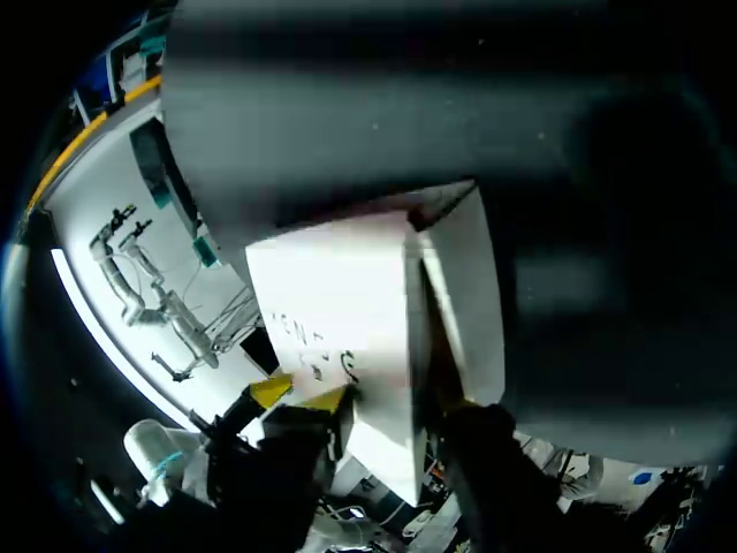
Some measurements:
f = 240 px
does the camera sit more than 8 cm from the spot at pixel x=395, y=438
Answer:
yep
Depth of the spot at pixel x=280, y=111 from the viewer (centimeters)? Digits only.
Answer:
10.3
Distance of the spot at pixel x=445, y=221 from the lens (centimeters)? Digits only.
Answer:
6.5
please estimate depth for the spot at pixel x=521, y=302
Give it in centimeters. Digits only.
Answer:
9.7
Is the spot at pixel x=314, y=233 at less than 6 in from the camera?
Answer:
yep
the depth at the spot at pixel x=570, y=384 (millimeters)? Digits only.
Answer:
103
